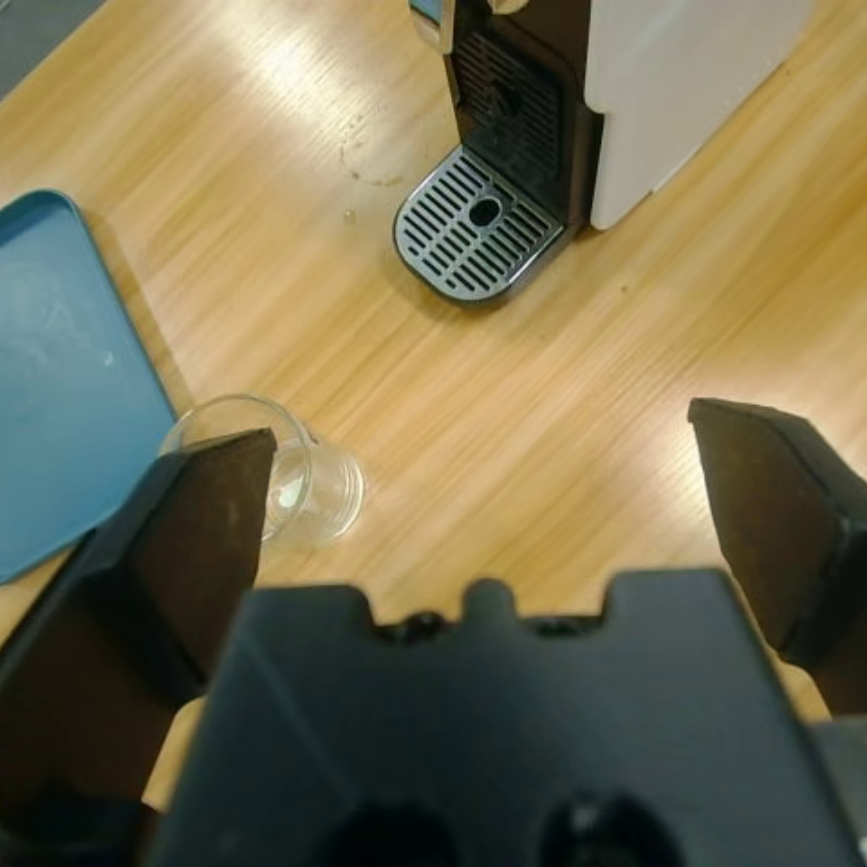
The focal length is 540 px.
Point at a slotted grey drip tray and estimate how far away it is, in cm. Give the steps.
Pixel: (468, 233)
Endpoints: (415, 191), (523, 276)
Span in pixels = sqrt((523 - 415)**2 + (276 - 191)**2) = 137 px
Physical span ~ 8.3 cm
Distance from the camera = focal length * physical span / span in pixels = 540 * 8.3 / 137 = 32.7 cm
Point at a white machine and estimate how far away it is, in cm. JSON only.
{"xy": [586, 100], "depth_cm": 21.1}
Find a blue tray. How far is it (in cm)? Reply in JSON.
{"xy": [35, 410], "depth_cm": 34.5}
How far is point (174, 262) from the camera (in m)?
0.352
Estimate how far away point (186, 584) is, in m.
0.085
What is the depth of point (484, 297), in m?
0.299
